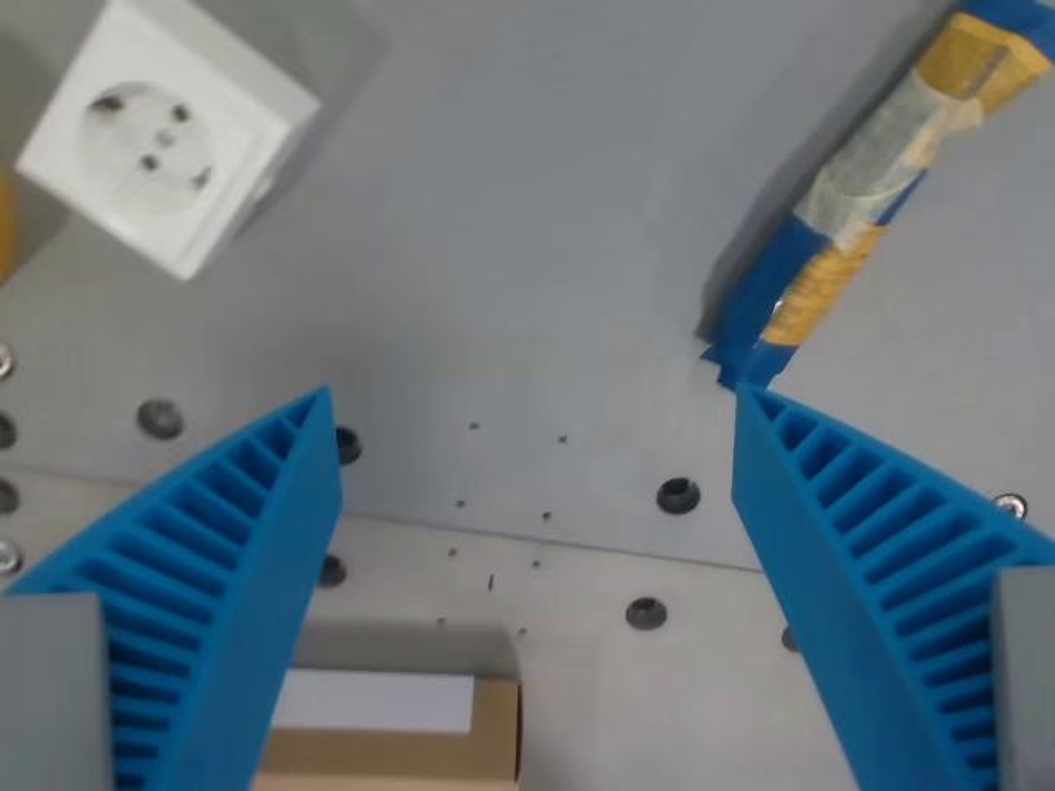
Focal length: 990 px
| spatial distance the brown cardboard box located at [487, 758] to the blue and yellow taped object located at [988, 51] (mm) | 313 |
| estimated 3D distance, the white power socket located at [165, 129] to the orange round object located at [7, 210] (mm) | 82 |
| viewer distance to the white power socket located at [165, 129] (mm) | 317 |
